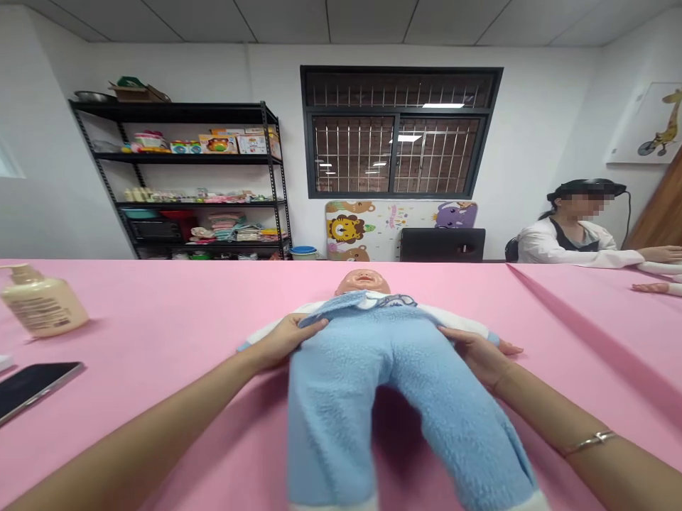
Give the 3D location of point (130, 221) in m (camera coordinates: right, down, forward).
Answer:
(-2.230, -0.481, 2.477)

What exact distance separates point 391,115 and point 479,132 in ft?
2.860

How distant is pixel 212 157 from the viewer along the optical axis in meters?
2.034

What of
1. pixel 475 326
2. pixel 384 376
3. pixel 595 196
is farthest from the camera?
pixel 595 196

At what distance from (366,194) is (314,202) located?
0.533 meters

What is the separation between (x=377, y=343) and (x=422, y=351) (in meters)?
0.047

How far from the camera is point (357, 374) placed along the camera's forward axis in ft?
0.681

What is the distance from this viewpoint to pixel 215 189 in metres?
2.224

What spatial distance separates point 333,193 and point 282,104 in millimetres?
1040

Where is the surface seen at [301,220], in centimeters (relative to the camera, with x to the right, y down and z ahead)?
(-40.6, -48.3, 238.2)

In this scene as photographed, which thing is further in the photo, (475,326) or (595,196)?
(595,196)

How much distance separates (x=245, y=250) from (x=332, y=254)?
2.981 feet

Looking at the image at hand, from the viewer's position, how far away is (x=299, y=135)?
2.074 meters

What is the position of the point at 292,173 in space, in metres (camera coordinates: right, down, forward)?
(-0.462, -1.039, 2.176)

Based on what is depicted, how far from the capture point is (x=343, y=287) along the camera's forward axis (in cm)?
43.9

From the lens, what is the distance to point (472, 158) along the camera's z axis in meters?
2.231

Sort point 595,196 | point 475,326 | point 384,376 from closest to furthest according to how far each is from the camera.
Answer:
point 384,376
point 475,326
point 595,196

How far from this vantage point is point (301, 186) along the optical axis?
221.8 centimetres

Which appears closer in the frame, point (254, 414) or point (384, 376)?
point (384, 376)

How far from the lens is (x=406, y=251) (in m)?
2.443

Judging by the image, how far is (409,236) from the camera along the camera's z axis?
2401 millimetres

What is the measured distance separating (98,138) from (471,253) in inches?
148.41
